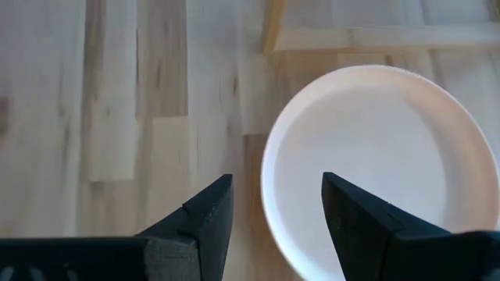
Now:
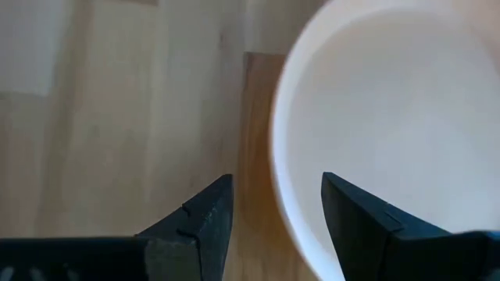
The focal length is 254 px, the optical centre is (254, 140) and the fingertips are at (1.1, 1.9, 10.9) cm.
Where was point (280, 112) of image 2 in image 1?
[268, 163]
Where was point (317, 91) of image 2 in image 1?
[293, 151]
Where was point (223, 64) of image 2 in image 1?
[230, 144]
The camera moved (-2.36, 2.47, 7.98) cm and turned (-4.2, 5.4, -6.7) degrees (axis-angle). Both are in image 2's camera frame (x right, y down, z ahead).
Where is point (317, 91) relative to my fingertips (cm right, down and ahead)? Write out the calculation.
Match in image 1: (293, 151)
Lens distortion: small
With the camera's turn undone = (293, 151) rotated by (4.2, -5.4, 6.7) degrees = (268, 135)
Shift in x = 268 - 317 = -49 px
Pixels from centre = 268 - 254 = 14 px
Depth = (focal length · move right - pixels from centre · move ahead) / shift = (254 · (-2.36) - 14 · 7.98) / (-49) = (-599.44 - 111.72) / (-49) = -711.16 / (-49) = 14.5 cm
Right of the camera = (x - centre x) · depth / focal length = (317 - 254) · 14.5 / 254 = 3.6 cm
Down from the camera = (y - centre y) · depth / focal length = (91 - 140) · 14.5 / 254 = -2.8 cm
Offset = (right, down, depth) - fingertips = (3.6, -2.8, 14.5) - (1.1, 1.9, 10.9) = (2.5, -4.7, 3.6) cm
Between the fingers? no
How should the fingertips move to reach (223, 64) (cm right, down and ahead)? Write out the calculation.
Match in image 1: (230, 144)
Lens distortion: small
With the camera's turn undone = (230, 144) rotated by (4.2, -5.4, 6.7) degrees = (206, 121)
Shift in y = 121 - 64 = 57 px
Pixels from centre = 121 - 140 = -19 px
Depth = (focal length · move down - pixels from centre · move ahead) / shift = (254 · 2.47 - (-19) · 7.98) / 57 = (627.38 - (-151.62)) / 57 = 779 / 57 = 13.7 cm
Right of the camera = (x - centre x) · depth / focal length = (223 - 254) · 13.7 / 254 = -1.7 cm
Down from the camera = (y - centre y) · depth / focal length = (64 - 140) · 13.7 / 254 = -4.1 cm
Offset = (right, down, depth) - fingertips = (-1.7, -4.1, 13.7) - (1.1, 1.9, 10.9) = (-2.8, -6.0, 2.8) cm
Between the fingers? no
